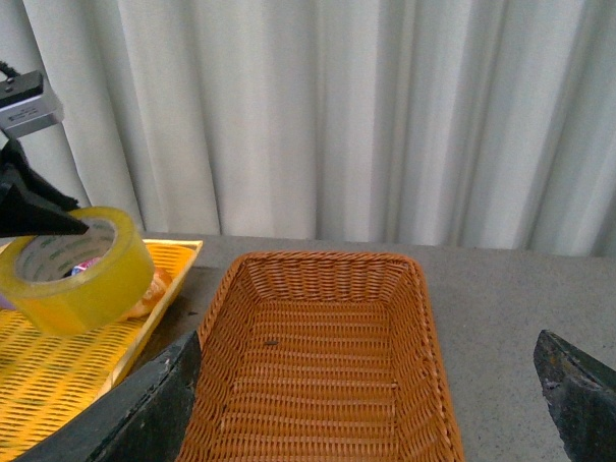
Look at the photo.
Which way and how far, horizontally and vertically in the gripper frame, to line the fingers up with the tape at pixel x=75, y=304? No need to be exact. In the gripper frame, pointing the fingers straight at the tape at pixel x=75, y=304 calls for a shift of 19 centimeters to the left and 11 centimeters down.
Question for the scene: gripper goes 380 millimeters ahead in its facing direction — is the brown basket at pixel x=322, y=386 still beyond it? Nope.
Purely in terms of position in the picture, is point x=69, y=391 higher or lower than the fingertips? In the picture, point x=69, y=391 appears lower than the fingertips.
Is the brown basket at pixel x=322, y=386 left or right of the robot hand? Left.
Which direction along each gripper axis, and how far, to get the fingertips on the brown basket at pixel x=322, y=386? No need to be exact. Left: 1 centimeter, then down: 27 centimeters, then forward: 22 centimeters.
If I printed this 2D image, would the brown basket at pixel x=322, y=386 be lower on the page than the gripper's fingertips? Yep.
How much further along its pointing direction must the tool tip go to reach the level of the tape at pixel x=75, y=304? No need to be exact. Approximately 15 centimeters.
